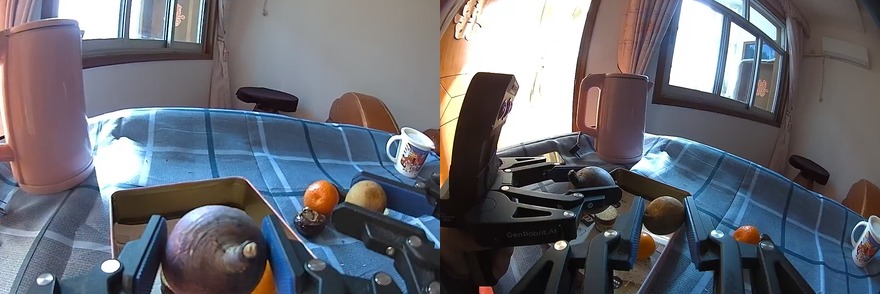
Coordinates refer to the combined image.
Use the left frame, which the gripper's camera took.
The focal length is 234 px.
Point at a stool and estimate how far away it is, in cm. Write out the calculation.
Pixel: (266, 96)
Edge pixels: (236, 97), (298, 103)
Size in the image = sqrt((298 - 236)^2 + (103 - 97)^2) = 62 px
True size: about 57.5 cm
Distance = focal length * true size / size in the image = 234 * 57.5 / 62 = 217.0 cm
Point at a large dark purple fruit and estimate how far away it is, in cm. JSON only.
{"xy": [215, 261], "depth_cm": 8.7}
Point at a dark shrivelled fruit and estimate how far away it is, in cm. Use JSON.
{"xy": [311, 220], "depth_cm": 24.4}
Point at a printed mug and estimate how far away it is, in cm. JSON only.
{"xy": [412, 154], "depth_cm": 39.3}
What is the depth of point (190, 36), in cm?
204.2
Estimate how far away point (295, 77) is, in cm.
231.8
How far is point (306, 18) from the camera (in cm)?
200.6
